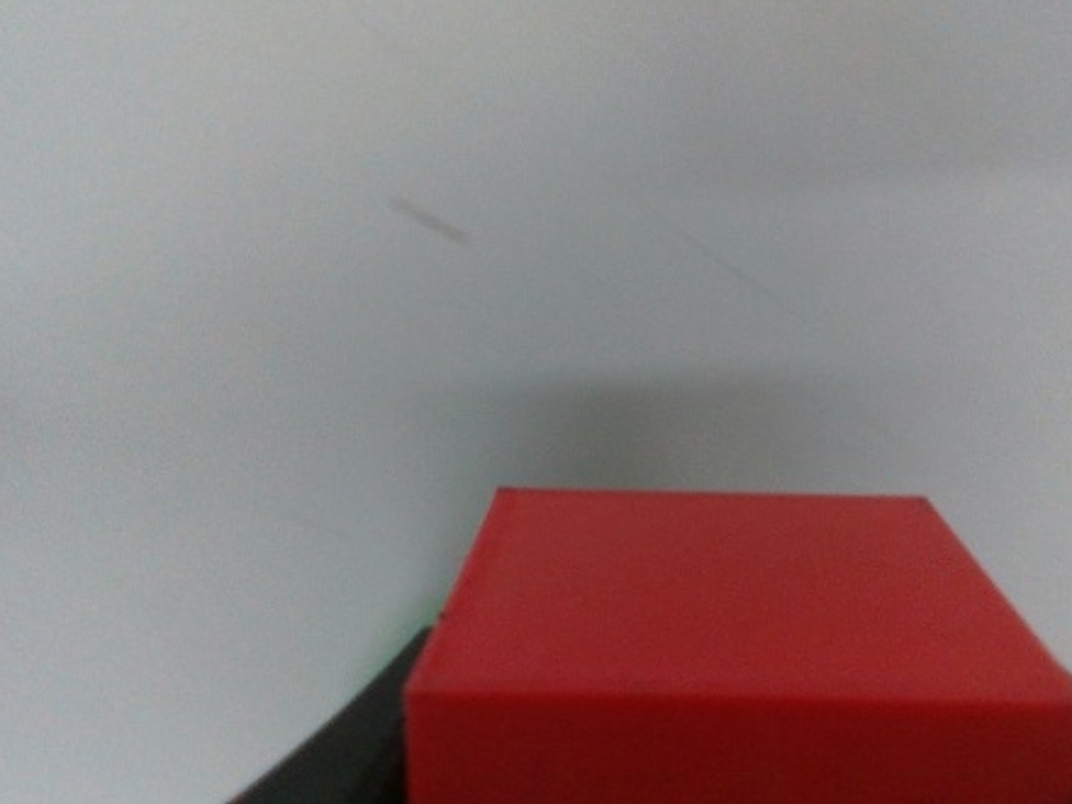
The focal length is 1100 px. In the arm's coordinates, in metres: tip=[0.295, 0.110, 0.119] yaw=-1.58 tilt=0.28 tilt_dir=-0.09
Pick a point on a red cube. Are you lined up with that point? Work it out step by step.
Red cube: pixel (744, 676)
Where the gripper would land: (702, 734)
Gap right in the picture ~ 0.001 m
Gap up in the picture ~ 0.015 m
Picture right, in the arm's axes = (cos(yaw), sin(yaw)) = (cos(-1.58), sin(-1.58)) = (-0.009, -1.000)
Picture up, in the arm's axes = (-sin(yaw), cos(yaw)) = (1.000, -0.009)
Move = gap right * picture right + gap up * picture up = 0.001 * (-0.009, -1.000) + 0.015 * (1.000, -0.009) = (0.015, -0.001) m
Goal = tip + move = (0.295, 0.110) + (0.015, -0.001) = (0.310, 0.109) m
Distance to move = sqrt(0.015**2 + (-0.001)**2) = 0.015 m
Lined up (within 0.02 m)? 0.015 < 0.02, so yes
